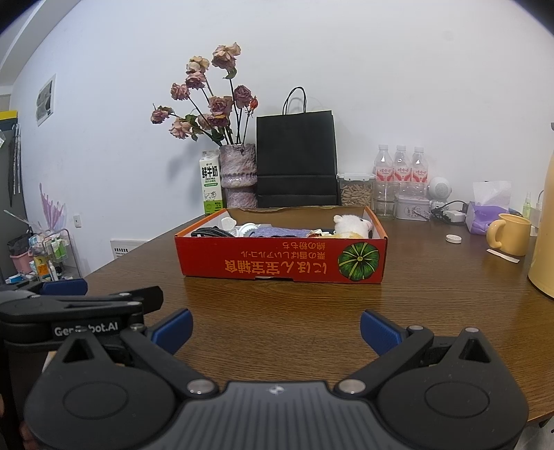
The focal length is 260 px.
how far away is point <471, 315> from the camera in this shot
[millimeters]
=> 253 mm.
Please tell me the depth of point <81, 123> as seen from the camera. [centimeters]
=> 106.7 cm.
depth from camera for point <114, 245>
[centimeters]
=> 127.1 cm.
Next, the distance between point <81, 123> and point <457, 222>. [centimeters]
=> 190.7 cm.
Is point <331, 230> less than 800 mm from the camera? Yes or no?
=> Yes.
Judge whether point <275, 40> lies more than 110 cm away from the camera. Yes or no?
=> No.
